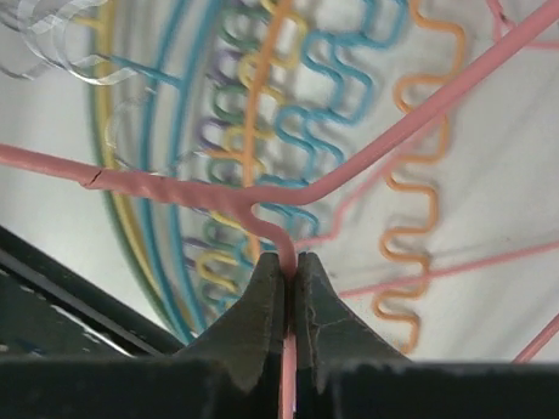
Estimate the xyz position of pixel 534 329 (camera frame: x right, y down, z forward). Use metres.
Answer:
(0.163, 0.077, 0.330)

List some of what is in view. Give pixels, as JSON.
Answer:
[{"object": "pink wire", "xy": [513, 38]}]

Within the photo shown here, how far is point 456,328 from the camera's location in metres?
0.348

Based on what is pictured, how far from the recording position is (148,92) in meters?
0.366

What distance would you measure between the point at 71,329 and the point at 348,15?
356mm

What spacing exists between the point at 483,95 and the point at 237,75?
5.95 inches

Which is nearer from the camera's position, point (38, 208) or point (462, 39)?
point (462, 39)

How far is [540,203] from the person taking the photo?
0.993 ft

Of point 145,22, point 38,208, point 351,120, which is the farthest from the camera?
point 38,208

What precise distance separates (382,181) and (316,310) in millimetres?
241

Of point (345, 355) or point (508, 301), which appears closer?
point (345, 355)

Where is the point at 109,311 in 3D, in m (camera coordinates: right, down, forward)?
(-0.144, 0.087, 0.453)

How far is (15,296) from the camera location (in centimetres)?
47.9

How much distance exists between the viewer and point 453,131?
0.306 m

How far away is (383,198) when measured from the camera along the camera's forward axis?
0.334m

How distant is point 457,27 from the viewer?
281mm

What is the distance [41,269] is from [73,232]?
59 millimetres

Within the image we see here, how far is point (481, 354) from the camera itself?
348 millimetres
